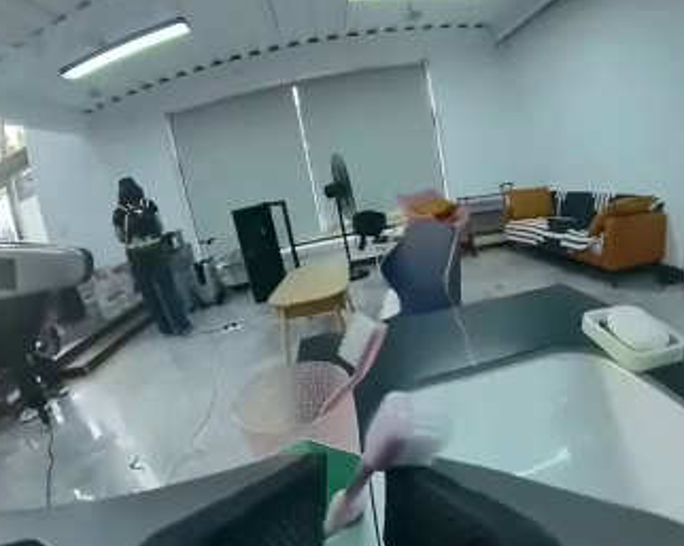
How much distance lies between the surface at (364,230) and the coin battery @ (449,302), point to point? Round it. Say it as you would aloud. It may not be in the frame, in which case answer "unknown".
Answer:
unknown
Is the surface at (381,69) less than 200 centimetres away from where the picture was taken? Write 1 for yes and 0 for no.
Answer:
0
Where in the image can you see the soap dish? It may not be in the frame, in which case answer "unknown".
Answer:
(631,334)
Point to the counter. It may not be in the frame, in which case answer "unknown".
Answer:
(502,323)
